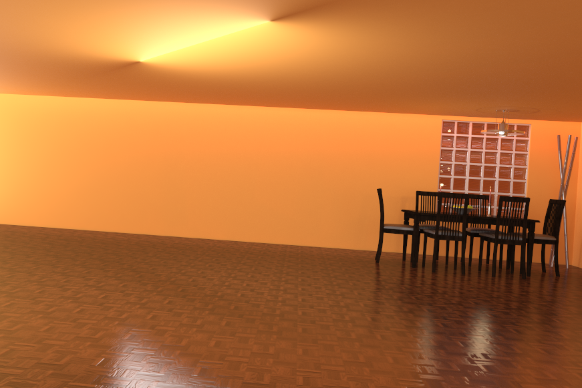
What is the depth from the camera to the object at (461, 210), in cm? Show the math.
Edge pixels: (448, 210), (475, 210)
True size across the line of sight ~ 29.1 cm
Size in the image = 475 - 448 = 27 px
Focal length ~ 590 px
Distance = focal length * true size / size in the image = 590 * 29.1 / 27 = 635.9 cm
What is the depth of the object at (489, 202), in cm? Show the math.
Edge pixels: (490, 186), (489, 216)
True size across the line of sight ~ 32.3 cm
Size in the image = sqrt((490 - 489)**2 + (216 - 186)**2) = 30 px
Distance = focal length * true size / size in the image = 590 * 32.3 / 30 = 635.2 cm
